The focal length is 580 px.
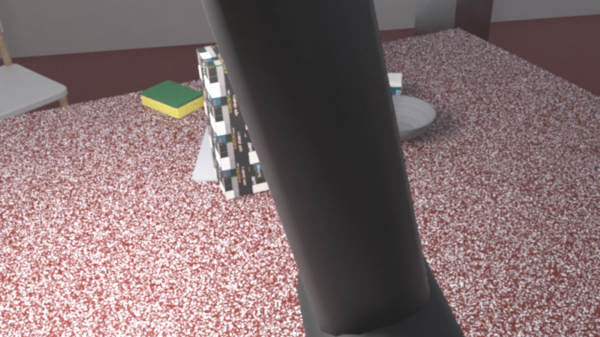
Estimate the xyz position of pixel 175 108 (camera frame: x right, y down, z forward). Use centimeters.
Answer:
(-21.2, -10.3, 98.7)

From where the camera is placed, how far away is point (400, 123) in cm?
93.1

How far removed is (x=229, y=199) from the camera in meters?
0.785

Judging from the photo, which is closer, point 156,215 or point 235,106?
point 235,106

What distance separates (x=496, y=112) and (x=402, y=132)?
0.213 m

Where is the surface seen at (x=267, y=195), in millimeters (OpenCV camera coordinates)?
(-44, 36, 794)

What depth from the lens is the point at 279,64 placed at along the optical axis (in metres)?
0.254

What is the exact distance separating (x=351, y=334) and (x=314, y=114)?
0.515ft

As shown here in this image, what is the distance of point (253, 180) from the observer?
30.82 inches

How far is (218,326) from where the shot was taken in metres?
0.601

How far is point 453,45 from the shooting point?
122.2cm

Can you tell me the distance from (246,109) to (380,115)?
66mm

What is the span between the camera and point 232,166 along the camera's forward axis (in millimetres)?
761

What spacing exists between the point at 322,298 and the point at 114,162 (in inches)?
24.47

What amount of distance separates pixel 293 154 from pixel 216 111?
44.5 centimetres

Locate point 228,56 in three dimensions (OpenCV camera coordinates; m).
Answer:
(-0.033, -0.052, 0.269)

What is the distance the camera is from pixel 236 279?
657 mm

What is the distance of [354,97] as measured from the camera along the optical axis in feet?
0.888

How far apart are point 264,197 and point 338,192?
0.500 meters
